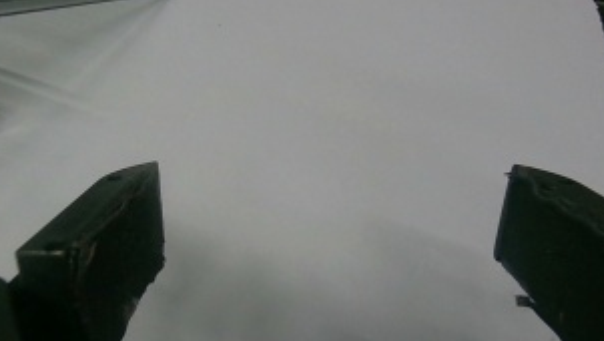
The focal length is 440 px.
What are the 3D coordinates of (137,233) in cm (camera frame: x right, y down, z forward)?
(-2.8, 1.1, 7.4)

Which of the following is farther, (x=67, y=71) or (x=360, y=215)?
(x=67, y=71)

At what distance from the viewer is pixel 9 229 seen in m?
0.13

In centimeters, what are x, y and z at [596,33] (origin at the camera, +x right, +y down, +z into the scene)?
(18.7, -8.7, 28.1)

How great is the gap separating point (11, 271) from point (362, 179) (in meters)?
0.12

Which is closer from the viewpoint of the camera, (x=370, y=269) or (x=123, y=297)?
(x=123, y=297)

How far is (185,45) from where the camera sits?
0.21 meters

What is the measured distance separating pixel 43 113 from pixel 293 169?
0.10m

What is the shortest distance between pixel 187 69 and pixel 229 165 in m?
0.06

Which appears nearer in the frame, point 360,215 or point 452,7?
point 360,215

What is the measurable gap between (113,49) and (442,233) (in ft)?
0.55

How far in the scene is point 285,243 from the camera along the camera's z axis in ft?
0.47

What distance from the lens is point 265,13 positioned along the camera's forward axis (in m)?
0.24

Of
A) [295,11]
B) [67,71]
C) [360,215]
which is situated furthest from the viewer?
[295,11]

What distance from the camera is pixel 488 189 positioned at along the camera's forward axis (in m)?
0.17

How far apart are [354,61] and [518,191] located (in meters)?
0.15

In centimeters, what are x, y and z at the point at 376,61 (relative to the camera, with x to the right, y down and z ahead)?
(3.8, -5.7, 22.6)

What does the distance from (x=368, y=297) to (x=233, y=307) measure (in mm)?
41

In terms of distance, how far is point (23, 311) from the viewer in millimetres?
59

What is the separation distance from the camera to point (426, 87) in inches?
8.48

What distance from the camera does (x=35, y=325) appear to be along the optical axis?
0.06 metres

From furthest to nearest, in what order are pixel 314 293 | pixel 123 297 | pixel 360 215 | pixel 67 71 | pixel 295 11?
pixel 295 11
pixel 67 71
pixel 360 215
pixel 314 293
pixel 123 297

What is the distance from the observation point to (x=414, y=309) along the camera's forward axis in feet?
0.44
